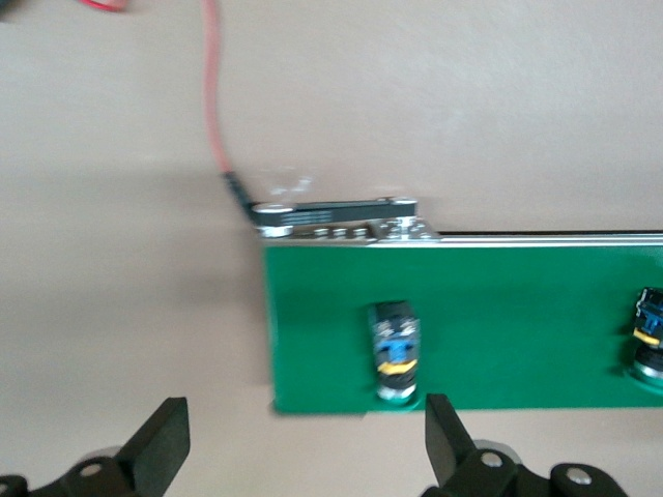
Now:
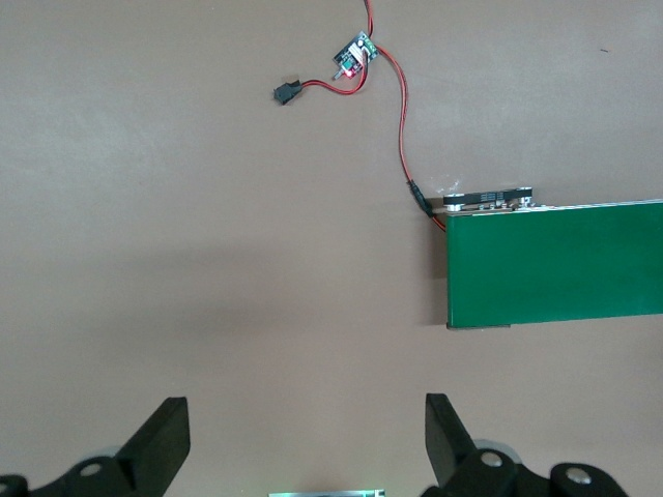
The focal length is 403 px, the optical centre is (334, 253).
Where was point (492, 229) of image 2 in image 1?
[338, 270]
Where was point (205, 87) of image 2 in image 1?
out of view
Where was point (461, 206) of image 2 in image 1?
[288, 229]
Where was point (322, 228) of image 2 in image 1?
[93, 239]
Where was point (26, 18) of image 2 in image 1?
out of view
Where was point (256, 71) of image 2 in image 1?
out of view
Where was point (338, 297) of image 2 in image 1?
[128, 342]
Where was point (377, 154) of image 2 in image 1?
[173, 125]
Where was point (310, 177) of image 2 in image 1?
[62, 156]
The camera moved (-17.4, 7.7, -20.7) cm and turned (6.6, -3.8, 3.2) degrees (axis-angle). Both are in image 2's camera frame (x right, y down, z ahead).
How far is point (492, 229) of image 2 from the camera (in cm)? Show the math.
Same point in image 1: (338, 270)
Lens distortion: small
Corrected for the turn = (338, 270) rotated by (-6.6, 3.8, -3.2) degrees = (367, 316)
Shift in x = 367 − 492 = -125 px
Pixels from centre = 367 − 334 = 33 px
Depth = (focal length × move right − pixels from centre × move ahead) / shift = (403 × (-17.4) − 33 × (-20.7)) / (-125) = (-7012.2 − (-683.1)) / (-125) = -6329.1 / (-125) = 50.6 cm
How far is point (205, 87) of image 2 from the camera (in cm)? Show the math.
Same point in image 1: out of view, so can't triangulate
Depth ≈ 53.8 cm
